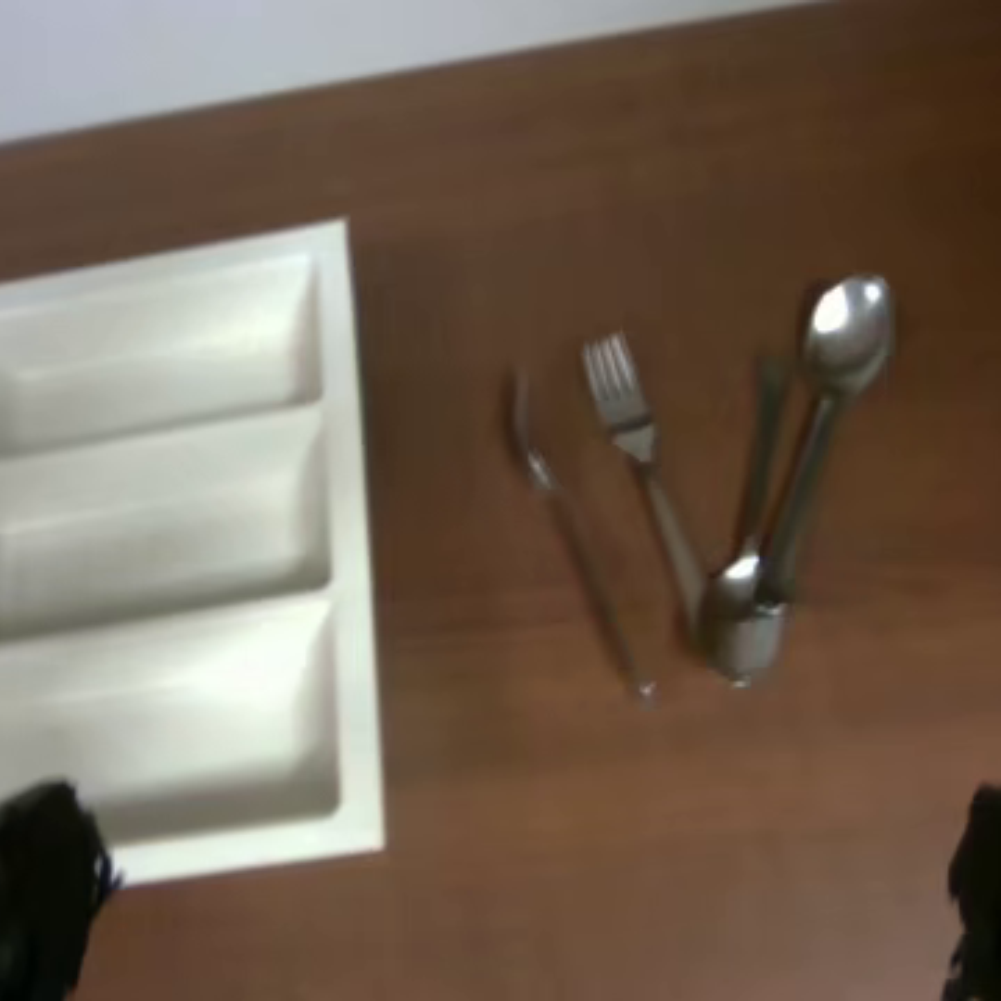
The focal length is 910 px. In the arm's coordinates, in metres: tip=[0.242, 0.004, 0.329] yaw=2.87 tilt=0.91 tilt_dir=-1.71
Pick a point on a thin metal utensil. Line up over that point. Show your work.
Thin metal utensil: at (624, 412)
Going straight down, the gripper lands at: (650, 928)
Error right in the image ≈ 0.000 m
Error up in the image ≈ 0.258 m
Image right, in the arm's axes = (cos(yaw), sin(yaw)) = (cos(2.87), sin(2.87)) = (-0.963, 0.268)
Image up, in the arm's axes = (-sin(yaw), cos(yaw)) = (-0.268, -0.963)
Move = error right · image right + error up · image up = 0.000 · (-0.963, 0.268) + 0.258 · (-0.268, -0.963) = (-0.069, -0.248) m
Goal = tip + move = (0.242, 0.004) + (-0.069, -0.248) = (0.173, -0.244) m
Length of the move = √((-0.069)² + (-0.248)²) = 0.257 m
Lined up before the move (within 0.02 m)? 0.257 ≥ 0.02, so no
